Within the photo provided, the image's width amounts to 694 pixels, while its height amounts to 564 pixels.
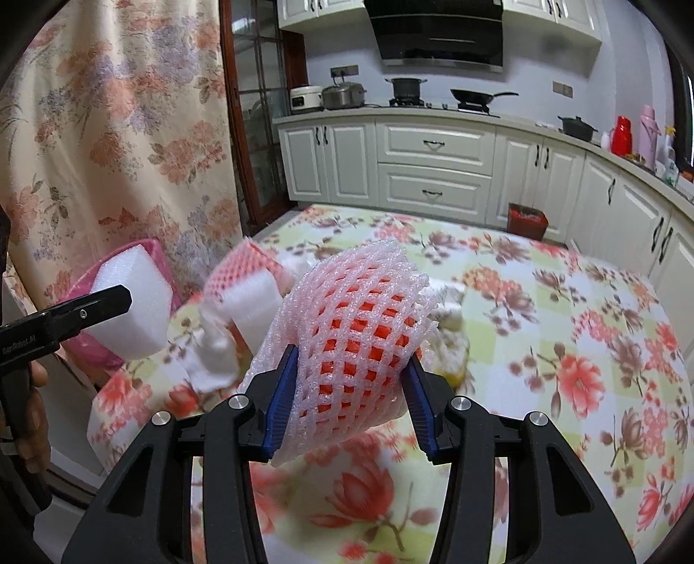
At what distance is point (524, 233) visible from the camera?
1.256m

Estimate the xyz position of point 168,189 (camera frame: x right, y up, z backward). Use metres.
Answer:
(-0.418, 0.224, -0.485)

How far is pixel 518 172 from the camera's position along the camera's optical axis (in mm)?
1247

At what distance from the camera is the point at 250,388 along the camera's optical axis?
0.084 m

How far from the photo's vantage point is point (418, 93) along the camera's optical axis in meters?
1.425

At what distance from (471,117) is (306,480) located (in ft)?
5.449

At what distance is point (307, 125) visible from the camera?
5.322 feet

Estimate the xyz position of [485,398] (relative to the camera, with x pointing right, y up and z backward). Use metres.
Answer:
(0.126, -0.103, -0.209)

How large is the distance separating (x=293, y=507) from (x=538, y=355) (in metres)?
0.279

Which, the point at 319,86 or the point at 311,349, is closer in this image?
the point at 311,349

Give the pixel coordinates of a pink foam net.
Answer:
(351, 339)

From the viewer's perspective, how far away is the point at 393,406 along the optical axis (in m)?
0.112

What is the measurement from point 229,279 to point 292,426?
21.4 centimetres

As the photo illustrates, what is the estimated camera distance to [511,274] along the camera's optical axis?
34.5cm

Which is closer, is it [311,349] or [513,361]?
[311,349]

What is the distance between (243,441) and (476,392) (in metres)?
0.221

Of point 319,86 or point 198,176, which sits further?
point 319,86

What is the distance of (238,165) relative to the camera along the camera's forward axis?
1.757 meters
